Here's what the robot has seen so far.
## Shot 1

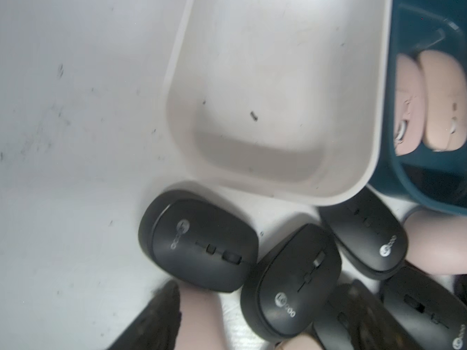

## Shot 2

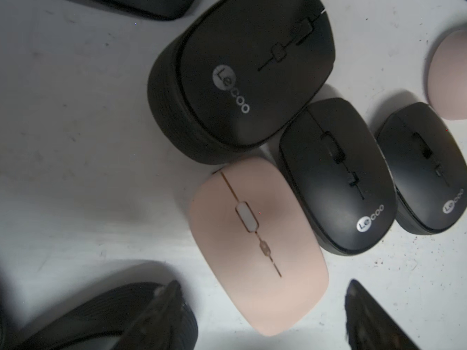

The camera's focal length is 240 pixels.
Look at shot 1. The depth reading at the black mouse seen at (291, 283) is 18.7 cm.
